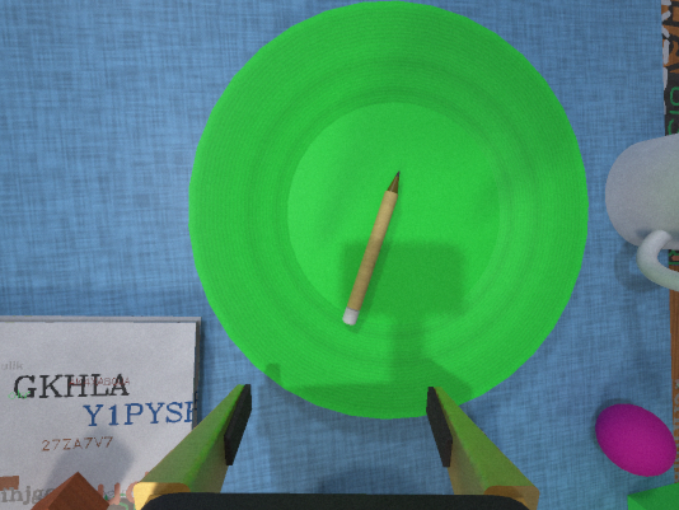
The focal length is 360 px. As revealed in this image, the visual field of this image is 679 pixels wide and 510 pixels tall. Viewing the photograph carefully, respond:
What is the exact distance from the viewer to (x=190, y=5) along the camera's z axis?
186mm

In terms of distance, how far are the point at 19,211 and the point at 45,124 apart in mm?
46

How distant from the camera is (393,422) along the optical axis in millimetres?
225

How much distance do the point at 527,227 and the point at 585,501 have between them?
0.20 meters

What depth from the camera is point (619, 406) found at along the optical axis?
0.23 metres

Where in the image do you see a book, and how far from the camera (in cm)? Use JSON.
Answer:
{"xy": [57, 412], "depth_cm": 18.3}

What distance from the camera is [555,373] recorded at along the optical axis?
0.24m

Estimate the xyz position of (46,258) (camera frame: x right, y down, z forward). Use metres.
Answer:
(-0.148, 0.002, 0.187)

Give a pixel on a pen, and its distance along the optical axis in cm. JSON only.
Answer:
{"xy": [371, 252], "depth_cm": 19.9}

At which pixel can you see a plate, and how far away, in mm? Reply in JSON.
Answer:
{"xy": [448, 229], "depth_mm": 215}

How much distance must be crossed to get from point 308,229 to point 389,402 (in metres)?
0.11

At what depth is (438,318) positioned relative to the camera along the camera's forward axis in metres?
0.22

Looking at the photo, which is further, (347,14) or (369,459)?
(369,459)

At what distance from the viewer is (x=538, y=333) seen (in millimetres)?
214

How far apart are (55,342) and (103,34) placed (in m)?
0.15

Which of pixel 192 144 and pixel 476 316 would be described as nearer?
pixel 192 144

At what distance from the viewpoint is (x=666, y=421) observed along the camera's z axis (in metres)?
0.26

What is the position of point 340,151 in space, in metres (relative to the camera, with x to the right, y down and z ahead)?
(0.001, -0.058, 0.201)

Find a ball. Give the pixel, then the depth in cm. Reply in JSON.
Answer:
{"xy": [636, 439], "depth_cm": 21.4}

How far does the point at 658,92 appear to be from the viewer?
23.4 centimetres
